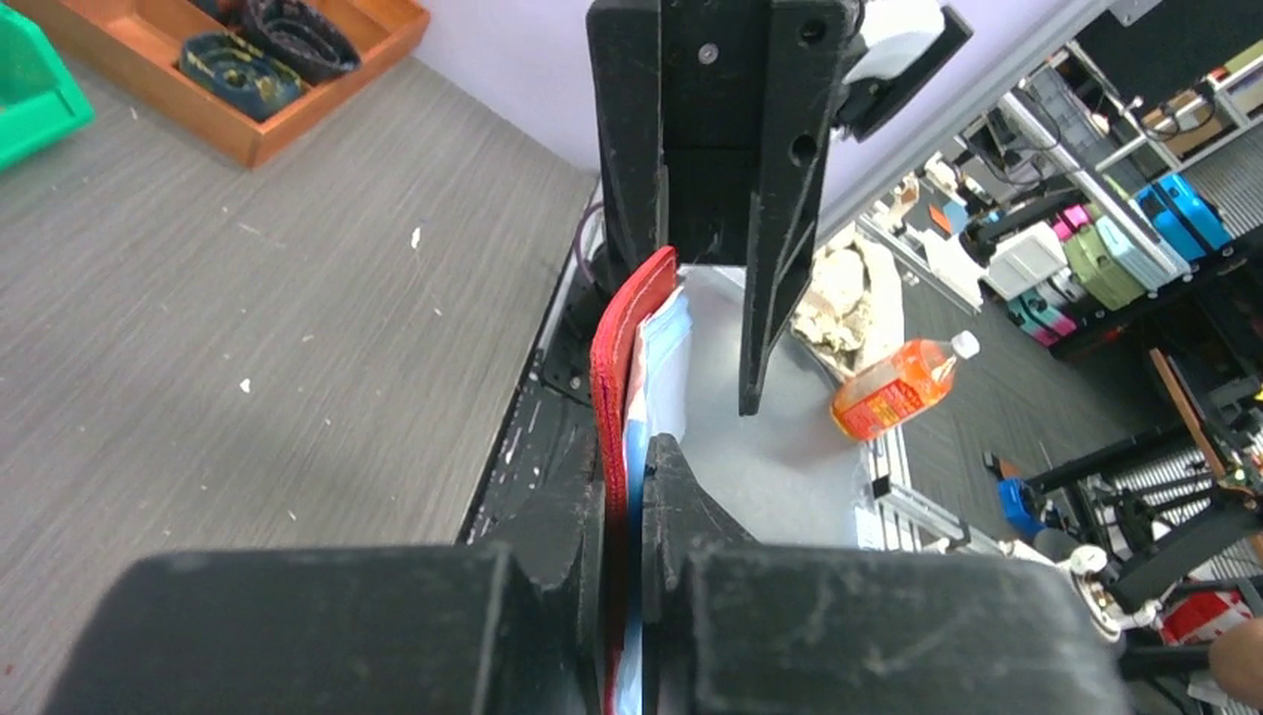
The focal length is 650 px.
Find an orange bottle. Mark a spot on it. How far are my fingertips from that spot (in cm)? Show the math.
Where the fingertips would meet: pixel (620, 438), depth ≈ 14.9 cm
Orange bottle: pixel (901, 386), depth ≈ 82.2 cm
Ahead = object depth - fingertip depth = 82.2 - 14.9 = 67.3 cm
Right of the fingertips ≈ 34.9 cm
Down from the fingertips ≈ 1.4 cm
Straight-line distance = √(ahead² + right² + down²) = √(67.3² + 34.9² + 1.4²) = 75.8 cm
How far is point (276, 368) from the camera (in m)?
0.494
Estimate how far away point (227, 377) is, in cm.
47.0
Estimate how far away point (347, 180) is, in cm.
63.5
